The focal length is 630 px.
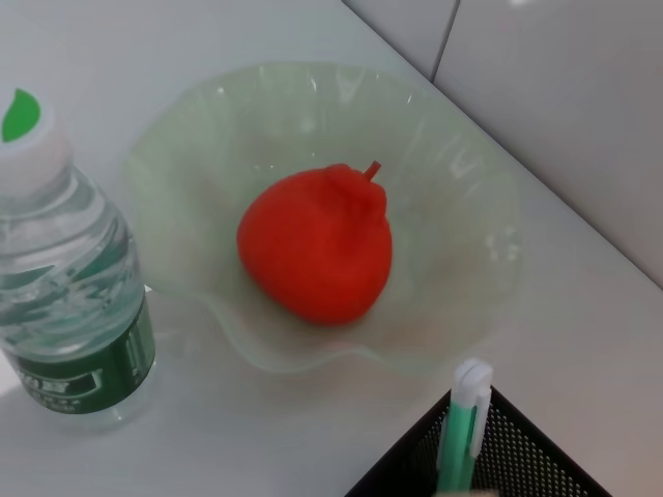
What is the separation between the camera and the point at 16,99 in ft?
0.59

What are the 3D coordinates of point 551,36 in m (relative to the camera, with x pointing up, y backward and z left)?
(0.132, -0.392, -0.132)

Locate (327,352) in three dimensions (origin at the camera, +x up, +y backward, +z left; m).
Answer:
(-0.056, -0.344, 0.006)

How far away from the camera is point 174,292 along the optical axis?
34.8 cm

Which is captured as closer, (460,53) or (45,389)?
(45,389)

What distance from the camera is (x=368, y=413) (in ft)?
1.07

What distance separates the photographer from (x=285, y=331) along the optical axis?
34.6cm

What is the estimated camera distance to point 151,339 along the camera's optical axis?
28.5cm

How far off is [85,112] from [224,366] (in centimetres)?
20.9

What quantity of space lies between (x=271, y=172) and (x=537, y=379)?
0.20 meters

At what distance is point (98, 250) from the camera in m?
0.21

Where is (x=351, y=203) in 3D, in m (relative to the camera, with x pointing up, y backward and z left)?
(0.025, -0.331, -0.007)

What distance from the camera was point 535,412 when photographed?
34.0 cm

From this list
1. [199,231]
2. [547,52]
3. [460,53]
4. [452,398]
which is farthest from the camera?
[460,53]

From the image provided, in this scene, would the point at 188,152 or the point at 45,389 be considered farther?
the point at 188,152

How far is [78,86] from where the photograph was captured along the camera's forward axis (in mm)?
435

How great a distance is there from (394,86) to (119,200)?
0.19m

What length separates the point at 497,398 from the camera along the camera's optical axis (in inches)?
8.83

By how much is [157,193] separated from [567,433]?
0.843ft

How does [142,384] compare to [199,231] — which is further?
[199,231]

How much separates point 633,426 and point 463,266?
12.7cm

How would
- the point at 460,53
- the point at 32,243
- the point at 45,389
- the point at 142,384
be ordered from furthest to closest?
the point at 460,53, the point at 142,384, the point at 45,389, the point at 32,243

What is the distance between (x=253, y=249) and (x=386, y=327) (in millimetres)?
89
